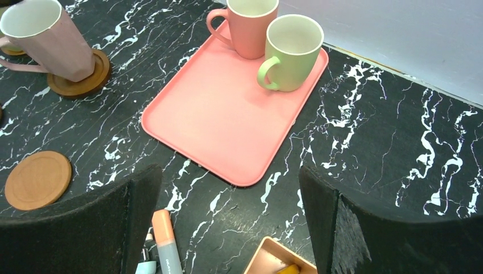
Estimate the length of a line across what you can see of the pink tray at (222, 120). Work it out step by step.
Physical size ≈ 22.1 cm
Edge pixels: (186, 62), (292, 125)
Apparent size = √((292 − 186)² + (125 − 62)²) = 123 px
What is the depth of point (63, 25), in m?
0.349
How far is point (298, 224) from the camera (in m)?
0.340
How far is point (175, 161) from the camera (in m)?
0.380
